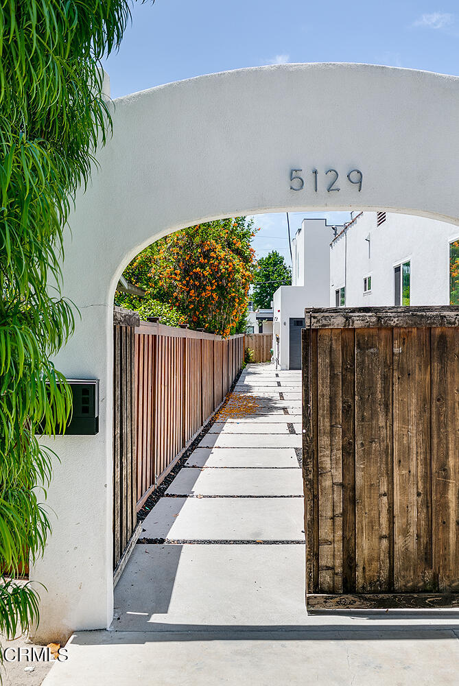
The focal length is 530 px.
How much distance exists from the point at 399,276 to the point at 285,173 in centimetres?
627

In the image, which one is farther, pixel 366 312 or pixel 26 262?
pixel 366 312

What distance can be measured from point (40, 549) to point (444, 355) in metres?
3.05

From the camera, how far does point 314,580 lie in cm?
370

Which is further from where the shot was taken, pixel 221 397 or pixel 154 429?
pixel 221 397

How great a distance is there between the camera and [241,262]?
13.5 meters

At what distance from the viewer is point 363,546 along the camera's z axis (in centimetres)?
373

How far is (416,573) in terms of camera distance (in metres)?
3.71

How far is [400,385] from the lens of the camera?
3752 mm

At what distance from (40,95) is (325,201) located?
1880 mm

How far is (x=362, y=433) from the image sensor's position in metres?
3.75

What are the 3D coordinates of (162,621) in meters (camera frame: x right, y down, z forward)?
(-0.45, 1.86, 3.55)

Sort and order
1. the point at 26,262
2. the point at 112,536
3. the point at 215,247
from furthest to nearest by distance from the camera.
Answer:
1. the point at 215,247
2. the point at 112,536
3. the point at 26,262

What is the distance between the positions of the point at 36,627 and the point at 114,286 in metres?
2.24

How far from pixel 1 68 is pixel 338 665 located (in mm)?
3498

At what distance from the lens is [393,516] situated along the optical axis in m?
3.73

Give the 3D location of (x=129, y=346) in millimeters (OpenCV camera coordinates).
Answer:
(-886, 33, 4691)

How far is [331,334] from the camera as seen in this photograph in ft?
12.2

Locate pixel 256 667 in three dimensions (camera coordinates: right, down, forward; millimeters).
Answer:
(158, 1865, 3043)

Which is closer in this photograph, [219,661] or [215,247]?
[219,661]

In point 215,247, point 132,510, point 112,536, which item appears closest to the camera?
point 112,536

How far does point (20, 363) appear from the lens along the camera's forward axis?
228 centimetres

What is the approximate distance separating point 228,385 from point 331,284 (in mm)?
4704
